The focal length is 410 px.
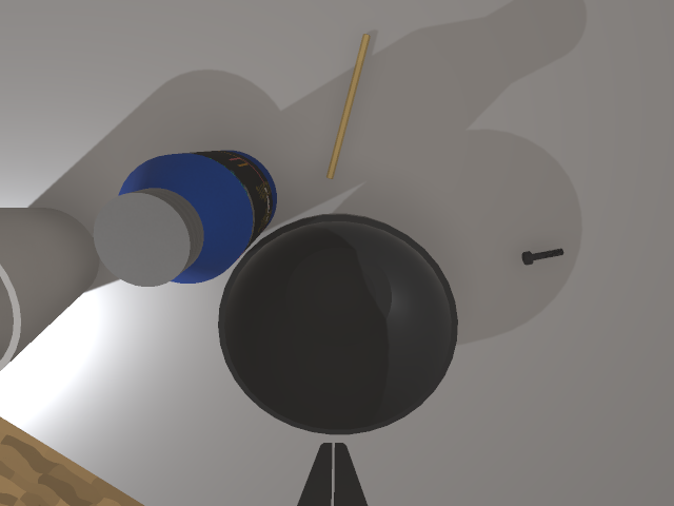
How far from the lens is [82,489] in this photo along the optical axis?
47.55 inches

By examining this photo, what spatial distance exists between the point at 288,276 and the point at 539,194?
146mm

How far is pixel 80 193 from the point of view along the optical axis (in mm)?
231

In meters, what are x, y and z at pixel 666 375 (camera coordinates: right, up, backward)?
(0.201, -0.075, -0.253)

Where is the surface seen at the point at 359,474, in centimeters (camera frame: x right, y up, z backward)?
(1.5, -14.8, -27.6)

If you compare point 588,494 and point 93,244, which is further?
point 588,494

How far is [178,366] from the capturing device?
0.26 metres

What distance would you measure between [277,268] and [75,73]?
5.70 inches

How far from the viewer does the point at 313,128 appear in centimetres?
21.9

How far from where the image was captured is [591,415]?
0.26 m

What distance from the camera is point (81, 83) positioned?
0.708 ft

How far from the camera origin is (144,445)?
0.27m

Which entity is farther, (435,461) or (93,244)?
(435,461)

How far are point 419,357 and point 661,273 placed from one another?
0.15 meters

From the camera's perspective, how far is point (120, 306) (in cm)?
24.8

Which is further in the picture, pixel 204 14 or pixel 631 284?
pixel 631 284

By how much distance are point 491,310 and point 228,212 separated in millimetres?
168
